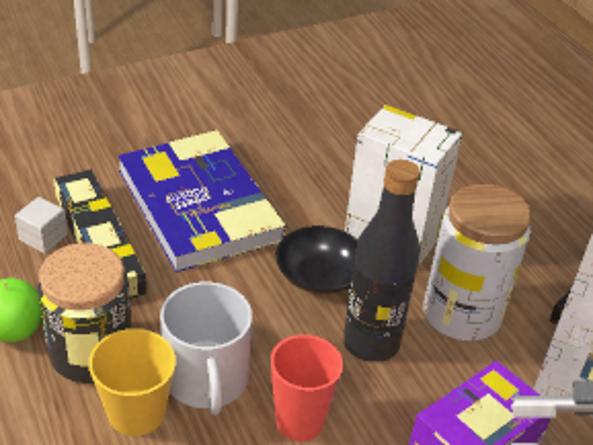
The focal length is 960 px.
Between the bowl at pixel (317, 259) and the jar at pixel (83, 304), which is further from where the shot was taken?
the bowl
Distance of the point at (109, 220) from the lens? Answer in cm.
110.0cm
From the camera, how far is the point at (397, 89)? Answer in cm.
139.3cm
